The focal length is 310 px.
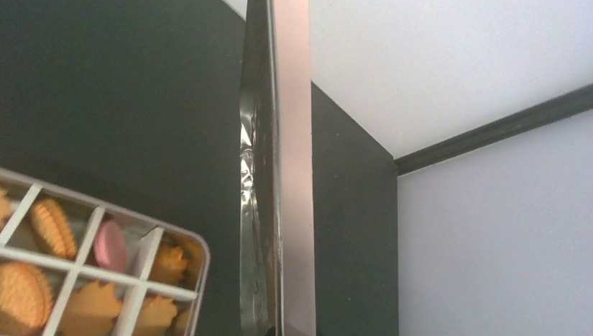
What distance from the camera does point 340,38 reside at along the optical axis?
0.521 meters

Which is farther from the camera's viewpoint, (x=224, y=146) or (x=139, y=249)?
(x=224, y=146)

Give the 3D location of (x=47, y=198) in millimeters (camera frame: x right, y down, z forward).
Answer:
(-164, 20, 199)

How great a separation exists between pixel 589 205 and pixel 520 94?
20.6 centimetres

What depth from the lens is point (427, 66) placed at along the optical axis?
0.535 meters

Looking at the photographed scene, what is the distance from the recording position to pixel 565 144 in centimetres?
52.4

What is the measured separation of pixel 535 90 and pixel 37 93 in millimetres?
692

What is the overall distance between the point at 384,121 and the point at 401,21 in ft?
0.711

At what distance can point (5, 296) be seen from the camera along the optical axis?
17.2cm

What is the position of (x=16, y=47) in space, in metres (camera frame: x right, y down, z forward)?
(-0.242, -0.103, 0.261)

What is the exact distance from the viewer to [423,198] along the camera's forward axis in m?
0.672

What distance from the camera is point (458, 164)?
2.144 feet

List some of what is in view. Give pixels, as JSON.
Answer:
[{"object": "lid", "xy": [290, 176]}]

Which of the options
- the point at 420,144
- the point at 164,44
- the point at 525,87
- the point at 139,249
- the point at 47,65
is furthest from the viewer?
the point at 420,144

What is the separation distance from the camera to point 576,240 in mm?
447

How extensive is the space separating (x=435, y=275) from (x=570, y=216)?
22.2 cm

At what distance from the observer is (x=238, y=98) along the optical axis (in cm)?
42.5

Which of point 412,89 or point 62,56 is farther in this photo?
point 412,89
